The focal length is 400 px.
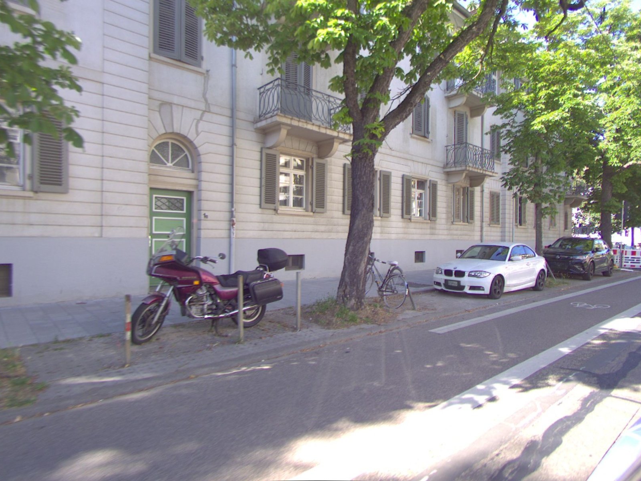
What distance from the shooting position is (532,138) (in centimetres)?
1375

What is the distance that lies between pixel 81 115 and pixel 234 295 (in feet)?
9.85

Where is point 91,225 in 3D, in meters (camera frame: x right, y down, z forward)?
(-4.73, -0.30, 8.20)

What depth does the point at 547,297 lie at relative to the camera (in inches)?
409

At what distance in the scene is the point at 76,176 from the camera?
26.2 ft

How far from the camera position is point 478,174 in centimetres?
1888

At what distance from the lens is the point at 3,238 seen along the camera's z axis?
23.7 ft

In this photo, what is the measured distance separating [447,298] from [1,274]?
9.41 metres

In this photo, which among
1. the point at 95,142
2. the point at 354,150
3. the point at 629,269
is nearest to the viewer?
the point at 354,150

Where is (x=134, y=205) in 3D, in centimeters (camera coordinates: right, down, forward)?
(-410, -74, 872)

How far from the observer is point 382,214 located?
14.7 m

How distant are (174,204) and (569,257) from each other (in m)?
14.2

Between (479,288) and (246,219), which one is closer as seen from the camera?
(479,288)

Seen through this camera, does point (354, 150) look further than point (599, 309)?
No

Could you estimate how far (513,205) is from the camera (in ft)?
71.6

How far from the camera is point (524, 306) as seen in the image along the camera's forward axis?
8946 mm

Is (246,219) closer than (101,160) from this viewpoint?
No

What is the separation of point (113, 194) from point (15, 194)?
5.49 feet

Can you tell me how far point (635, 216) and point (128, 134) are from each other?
27206mm

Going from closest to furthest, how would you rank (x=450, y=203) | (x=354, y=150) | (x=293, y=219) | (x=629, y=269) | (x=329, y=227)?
1. (x=354, y=150)
2. (x=293, y=219)
3. (x=329, y=227)
4. (x=450, y=203)
5. (x=629, y=269)

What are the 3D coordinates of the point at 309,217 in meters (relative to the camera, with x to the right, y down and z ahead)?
(-0.34, -0.71, 12.40)

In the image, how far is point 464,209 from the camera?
19104 millimetres

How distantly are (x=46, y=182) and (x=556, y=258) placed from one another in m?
16.4
